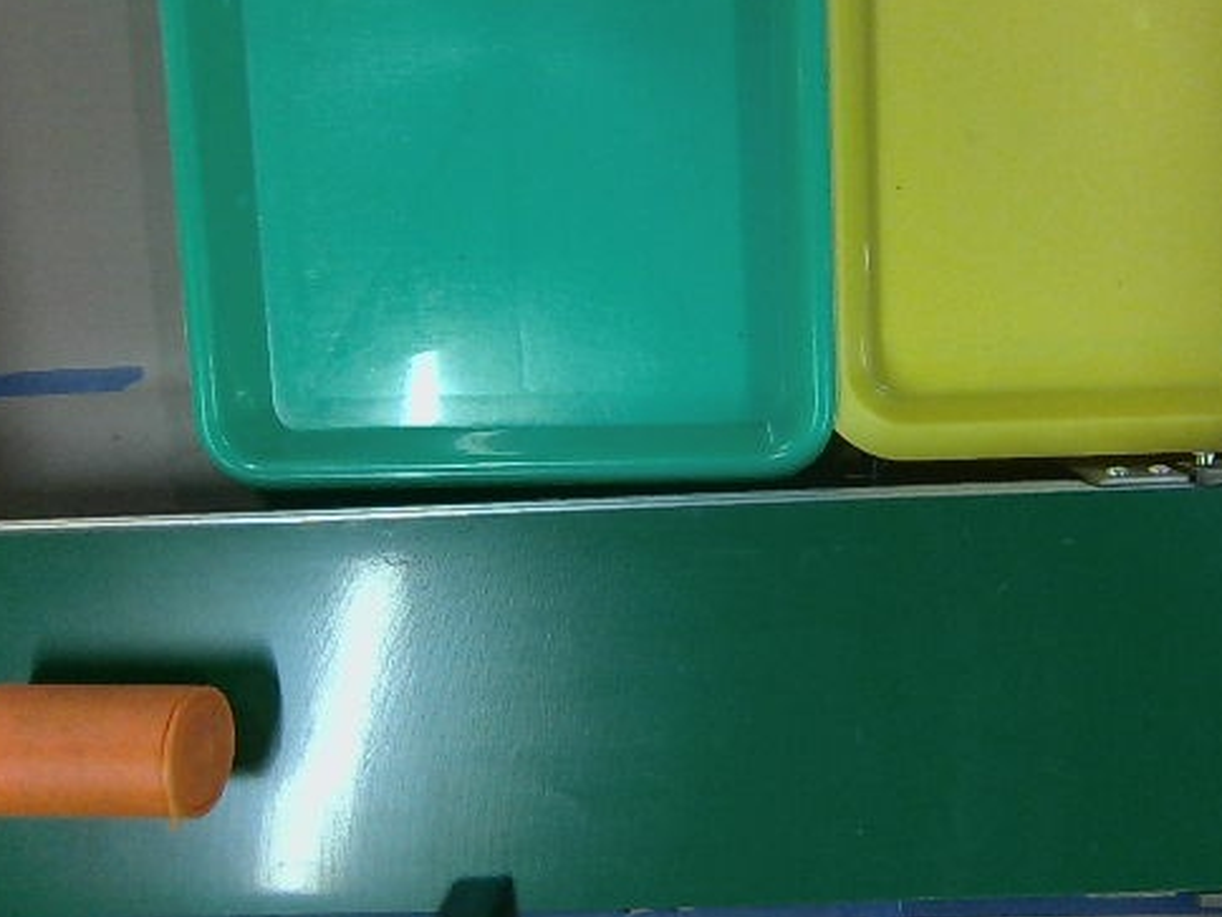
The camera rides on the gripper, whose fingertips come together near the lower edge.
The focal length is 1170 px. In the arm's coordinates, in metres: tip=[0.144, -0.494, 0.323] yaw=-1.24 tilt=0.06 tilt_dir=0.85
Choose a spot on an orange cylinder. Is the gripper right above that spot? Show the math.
Orange cylinder: pixel (54, 749)
Spot straight below the gripper: (836, 587)
Error right in the picture ≈ -0.272 m
Error up in the picture ≈ -0.048 m
Picture right, in the arm's axes = (cos(yaw), sin(yaw)) = (cos(-1.24), sin(-1.24)) = (0.325, -0.946)
Picture up, in the arm's axes = (-sin(yaw), cos(yaw)) = (0.946, 0.325)
Move = error right × picture right + error up × picture up = -0.272 × (0.325, -0.946) + (-0.048) × (0.946, 0.325) = (-0.134, 0.242) m
New position = tip + move = (0.144, -0.494) + (-0.134, 0.242) = (0.010, -0.252) m
Distance to move = √((-0.134)² + 0.242²) = 0.277 m
Lined up (within 0.02 m)? 0.277 ≥ 0.02, so no
